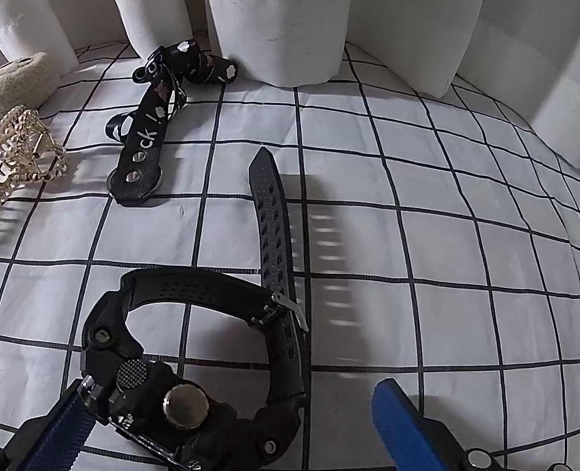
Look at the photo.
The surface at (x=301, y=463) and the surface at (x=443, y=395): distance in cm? Close to 6.3 cm.
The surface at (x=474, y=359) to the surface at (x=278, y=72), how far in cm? Estimated: 19.1 cm.
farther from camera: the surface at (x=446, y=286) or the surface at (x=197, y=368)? The farther one is the surface at (x=446, y=286).
